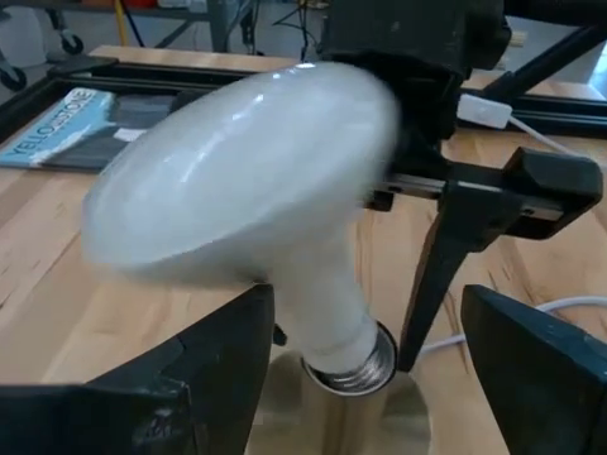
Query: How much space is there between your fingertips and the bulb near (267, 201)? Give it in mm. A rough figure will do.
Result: 41 millimeters
